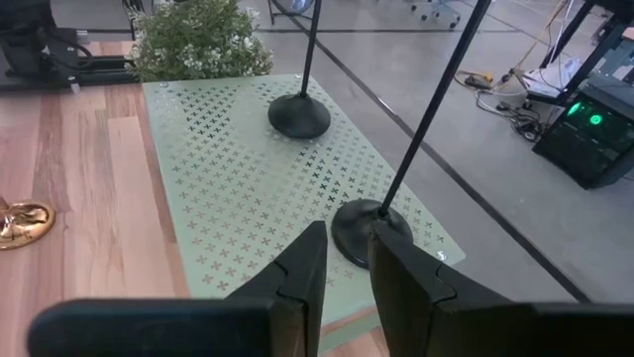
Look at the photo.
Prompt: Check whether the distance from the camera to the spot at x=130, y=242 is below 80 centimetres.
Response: yes

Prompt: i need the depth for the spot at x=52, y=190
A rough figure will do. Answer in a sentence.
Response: Judging by eye, the spot at x=52, y=190 is 40 centimetres from the camera.

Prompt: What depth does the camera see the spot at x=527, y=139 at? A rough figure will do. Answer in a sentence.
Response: Relative to the camera, the spot at x=527, y=139 sits at a depth of 244 centimetres.

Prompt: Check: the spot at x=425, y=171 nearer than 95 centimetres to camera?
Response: no

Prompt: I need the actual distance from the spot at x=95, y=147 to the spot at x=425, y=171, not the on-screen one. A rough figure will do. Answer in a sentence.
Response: The estimated distance from the spot at x=425, y=171 to the spot at x=95, y=147 is 177 centimetres.

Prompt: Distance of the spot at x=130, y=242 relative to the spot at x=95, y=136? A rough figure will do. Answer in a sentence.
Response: In the real scene, the spot at x=95, y=136 and the spot at x=130, y=242 are separated by 21 centimetres, point to point.

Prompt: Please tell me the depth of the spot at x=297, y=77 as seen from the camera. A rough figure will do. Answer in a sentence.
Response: Seen from the camera, the spot at x=297, y=77 lies at a depth of 44 centimetres.

